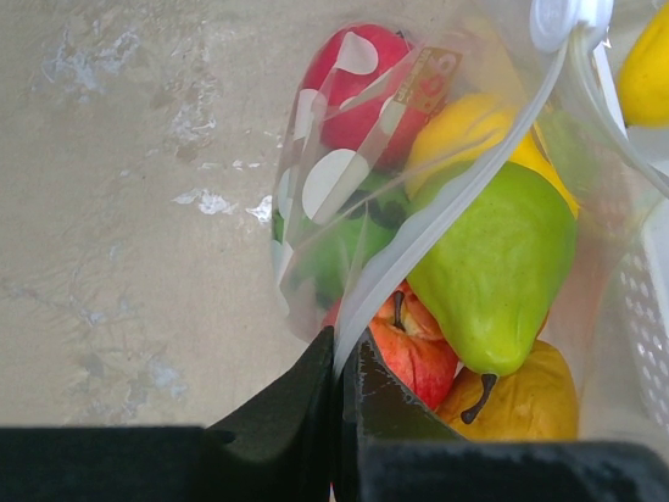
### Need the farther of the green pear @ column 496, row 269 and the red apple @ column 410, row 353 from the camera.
the red apple

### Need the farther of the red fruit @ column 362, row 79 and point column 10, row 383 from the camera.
point column 10, row 383

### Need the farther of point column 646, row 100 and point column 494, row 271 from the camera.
point column 646, row 100

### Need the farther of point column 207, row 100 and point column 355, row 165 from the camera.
point column 207, row 100

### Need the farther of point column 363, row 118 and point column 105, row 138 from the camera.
point column 105, row 138

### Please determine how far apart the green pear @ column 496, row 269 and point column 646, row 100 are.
4.9 inches

